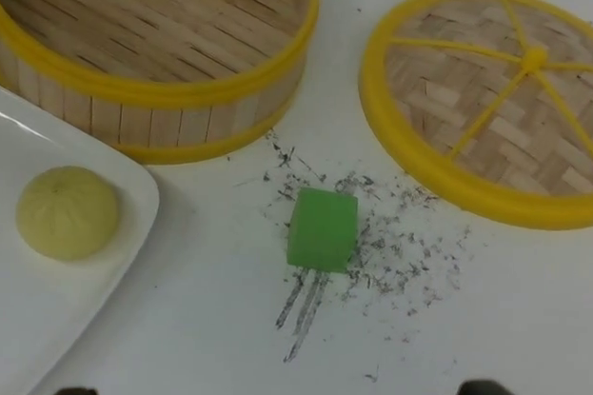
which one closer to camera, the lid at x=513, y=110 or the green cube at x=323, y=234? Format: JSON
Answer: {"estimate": "green cube"}
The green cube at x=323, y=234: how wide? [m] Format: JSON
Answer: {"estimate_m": 0.039}
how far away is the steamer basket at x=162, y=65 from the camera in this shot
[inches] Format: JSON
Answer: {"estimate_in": 22.2}
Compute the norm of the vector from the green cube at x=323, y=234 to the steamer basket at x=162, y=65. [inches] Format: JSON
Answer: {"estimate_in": 6.4}
